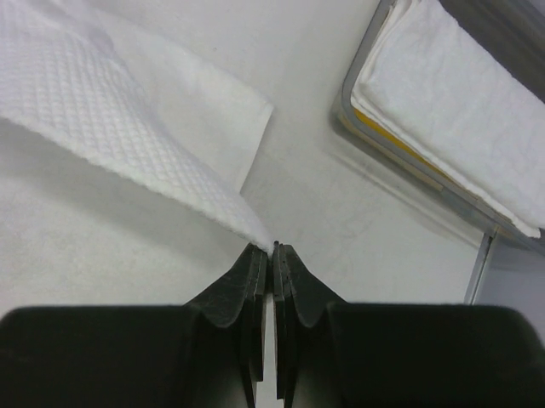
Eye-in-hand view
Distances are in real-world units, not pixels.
Point x=167, y=229 lies at a distance from point x=401, y=152 of about 30 centimeters.
In this image, the depth of point x=407, y=42 is roughly 40 centimeters.
Of the pair point x=483, y=216 and point x=167, y=229, the one farther out is point x=483, y=216.
In camera coordinates, point x=272, y=194 has a depth of 41 centimeters.
